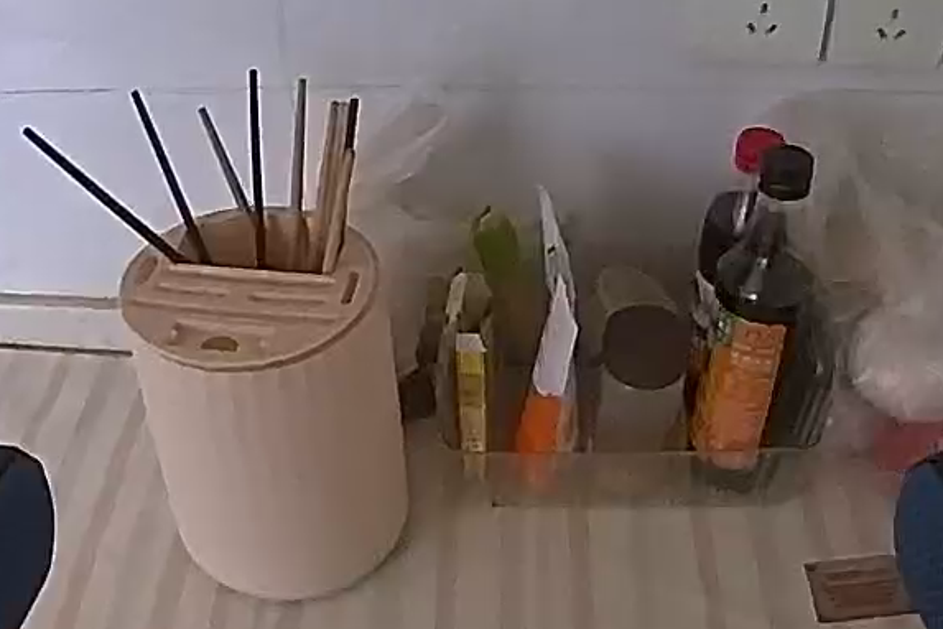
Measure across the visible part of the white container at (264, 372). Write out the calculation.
Actual size ≈ 14.0 cm
Opposite edges: (148, 422), (396, 385)
Size in the image = √((396 − 148)² + (422 − 385)²) = 251 px
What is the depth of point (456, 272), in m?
0.633
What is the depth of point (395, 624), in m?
0.567
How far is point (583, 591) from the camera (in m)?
0.591
